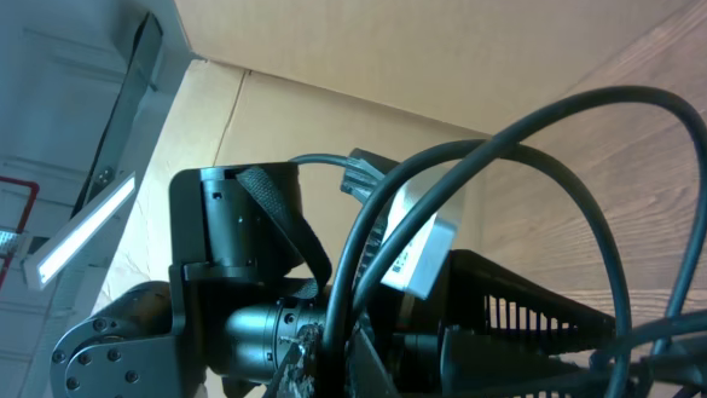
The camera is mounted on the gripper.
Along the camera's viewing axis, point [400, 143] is 1033 millimeters out.
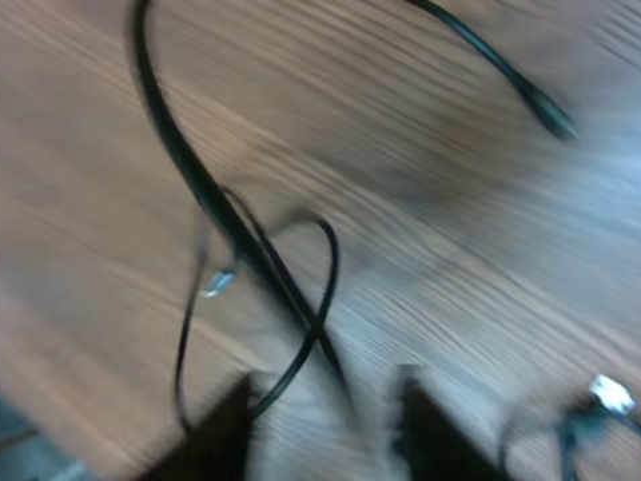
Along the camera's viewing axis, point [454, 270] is 266 millimeters out.
